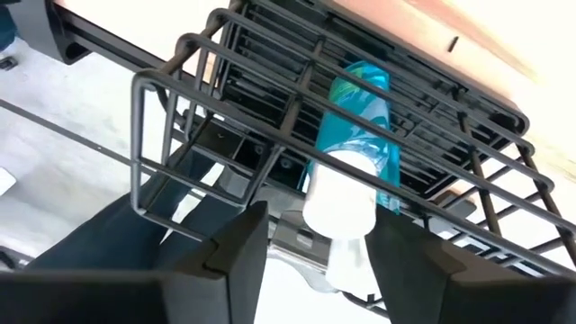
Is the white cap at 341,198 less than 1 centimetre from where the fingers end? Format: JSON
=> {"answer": false}
